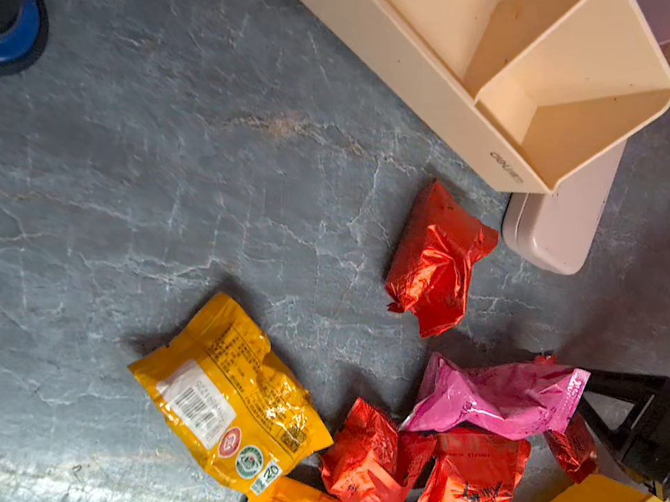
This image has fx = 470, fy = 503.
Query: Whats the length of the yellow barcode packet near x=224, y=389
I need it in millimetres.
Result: Around 89 mm
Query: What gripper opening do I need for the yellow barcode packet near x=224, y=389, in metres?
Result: Around 0.059 m
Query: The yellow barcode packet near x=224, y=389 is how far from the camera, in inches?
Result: Around 8.5 in
